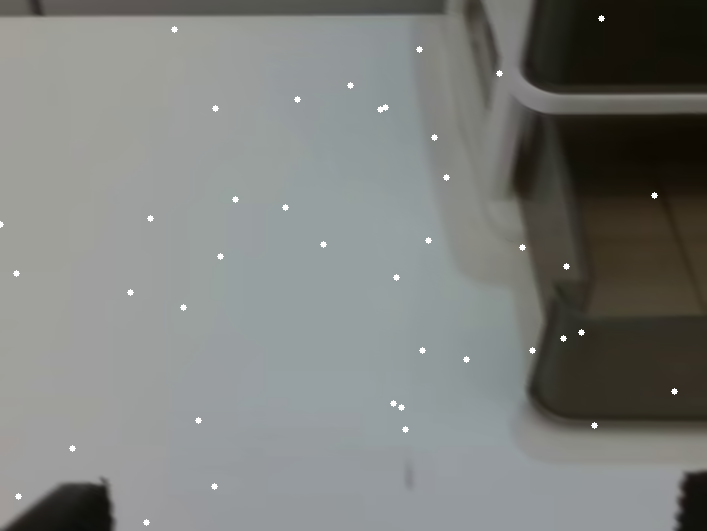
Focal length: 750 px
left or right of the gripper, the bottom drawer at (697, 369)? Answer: right
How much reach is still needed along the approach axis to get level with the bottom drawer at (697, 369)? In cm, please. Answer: 20.9 centimeters
